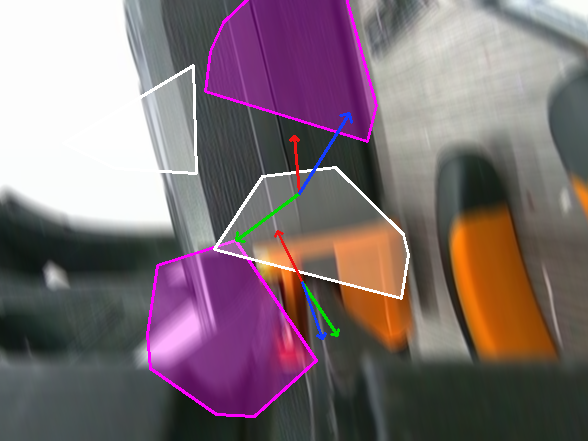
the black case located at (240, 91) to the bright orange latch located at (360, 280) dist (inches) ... 2.7
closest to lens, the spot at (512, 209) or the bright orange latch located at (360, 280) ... spot at (512, 209)
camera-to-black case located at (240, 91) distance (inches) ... 5.6
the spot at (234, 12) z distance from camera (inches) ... 5.6
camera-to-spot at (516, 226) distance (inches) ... 4.2
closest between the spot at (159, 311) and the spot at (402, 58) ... spot at (402, 58)
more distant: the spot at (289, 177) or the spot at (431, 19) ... spot at (289, 177)
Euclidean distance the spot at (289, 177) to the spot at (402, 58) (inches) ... 1.9
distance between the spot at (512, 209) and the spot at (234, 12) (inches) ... 3.9
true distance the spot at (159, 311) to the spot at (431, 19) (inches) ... 7.2
